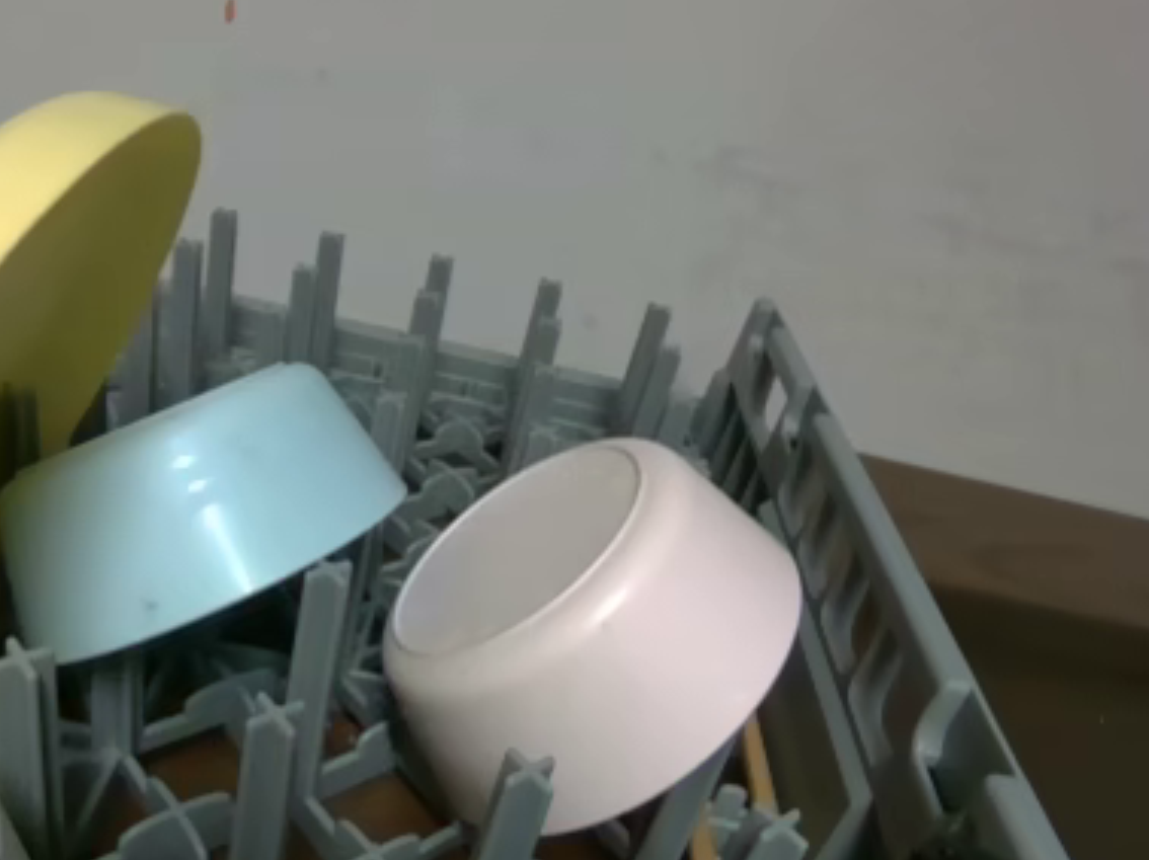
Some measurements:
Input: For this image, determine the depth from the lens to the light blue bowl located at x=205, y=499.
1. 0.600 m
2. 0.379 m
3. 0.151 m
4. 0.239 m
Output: 4
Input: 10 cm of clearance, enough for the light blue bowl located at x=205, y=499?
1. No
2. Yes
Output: 2
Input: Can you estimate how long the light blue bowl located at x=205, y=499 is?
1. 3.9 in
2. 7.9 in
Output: 1
